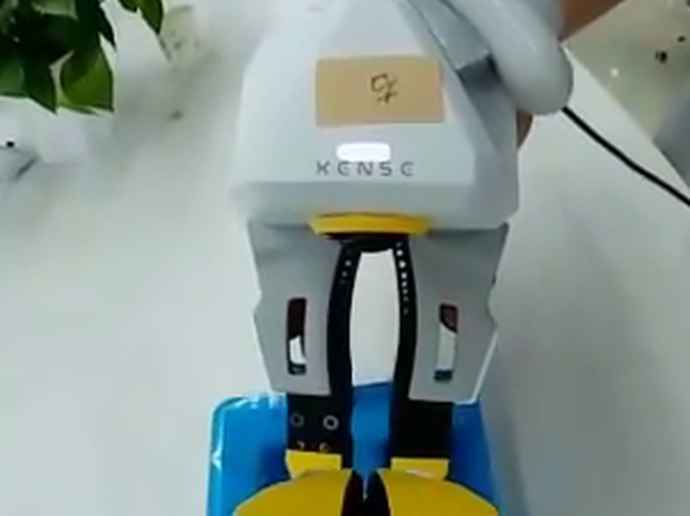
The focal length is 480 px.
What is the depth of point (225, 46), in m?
0.668
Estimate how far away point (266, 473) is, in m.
0.232
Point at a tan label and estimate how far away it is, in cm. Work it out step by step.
Pixel: (359, 90)
Edge pixels: (315, 92), (443, 87)
Size in the image = √((443 − 315)² + (92 − 87)²) = 128 px
Physical size ≈ 2.6 cm
Distance = focal length × physical size ÷ size in the image = 480 × 2.6 ÷ 128 = 9.8 cm
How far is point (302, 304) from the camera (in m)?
0.163
